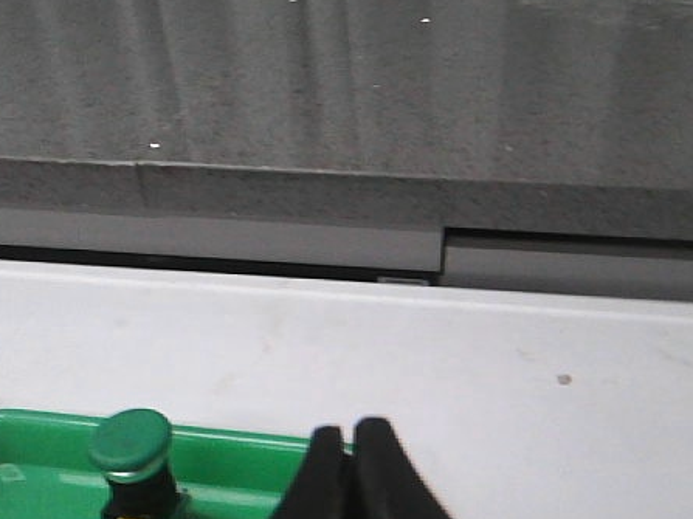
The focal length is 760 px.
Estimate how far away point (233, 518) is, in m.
0.410
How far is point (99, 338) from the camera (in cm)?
54.0
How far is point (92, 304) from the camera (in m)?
0.572
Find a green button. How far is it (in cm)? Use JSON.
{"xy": [129, 443], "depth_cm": 35.1}
